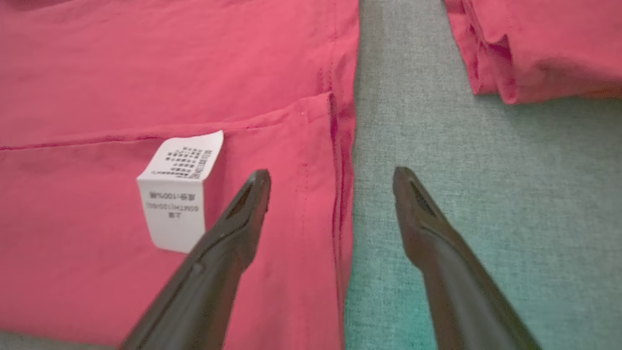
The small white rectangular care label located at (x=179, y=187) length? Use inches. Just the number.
1.9

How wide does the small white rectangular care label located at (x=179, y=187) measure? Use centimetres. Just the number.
2.6

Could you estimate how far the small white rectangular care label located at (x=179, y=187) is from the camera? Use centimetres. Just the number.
11.4

